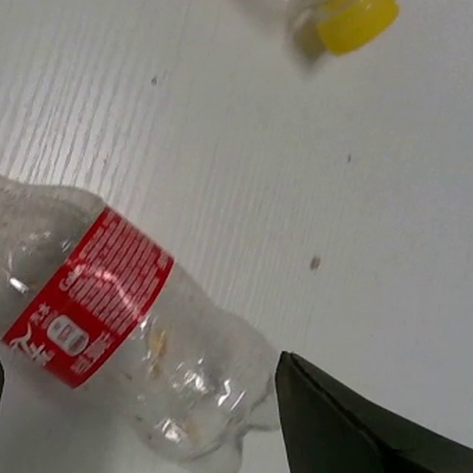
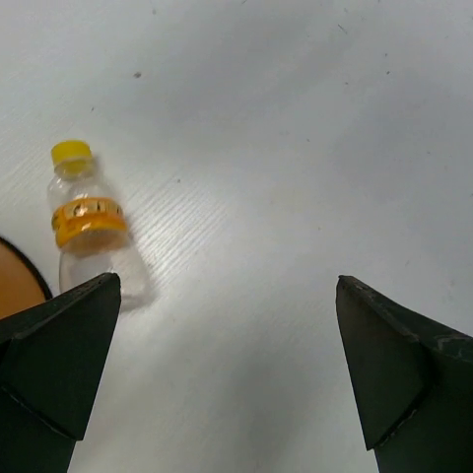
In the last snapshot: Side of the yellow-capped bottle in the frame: left.
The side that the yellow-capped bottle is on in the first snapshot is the right.
